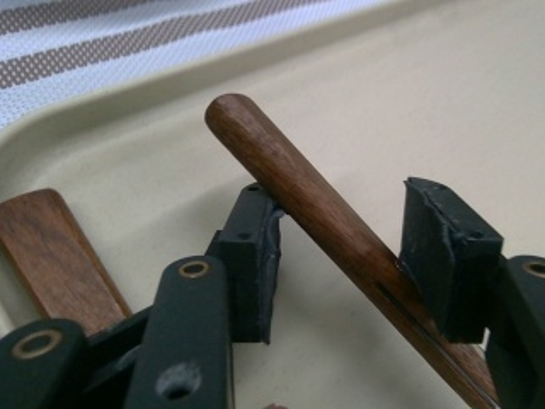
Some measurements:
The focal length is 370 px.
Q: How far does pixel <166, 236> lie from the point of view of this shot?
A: Roughly 110 mm from the viewpoint.
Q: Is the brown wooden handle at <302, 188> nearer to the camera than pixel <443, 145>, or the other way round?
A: the brown wooden handle at <302, 188>
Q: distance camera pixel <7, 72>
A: Roughly 126 mm.
